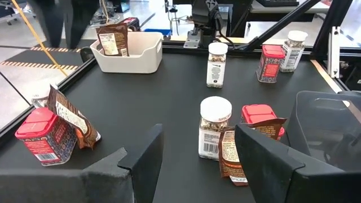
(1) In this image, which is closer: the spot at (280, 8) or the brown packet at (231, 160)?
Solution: brown packet at (231, 160)
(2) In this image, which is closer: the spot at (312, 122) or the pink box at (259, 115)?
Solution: pink box at (259, 115)
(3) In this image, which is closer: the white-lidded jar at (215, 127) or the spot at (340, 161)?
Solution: white-lidded jar at (215, 127)
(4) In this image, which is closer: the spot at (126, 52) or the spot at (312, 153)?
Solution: spot at (312, 153)
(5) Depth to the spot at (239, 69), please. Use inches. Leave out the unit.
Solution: 22.0
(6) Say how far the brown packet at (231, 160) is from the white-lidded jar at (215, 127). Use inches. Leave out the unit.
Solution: 2.1
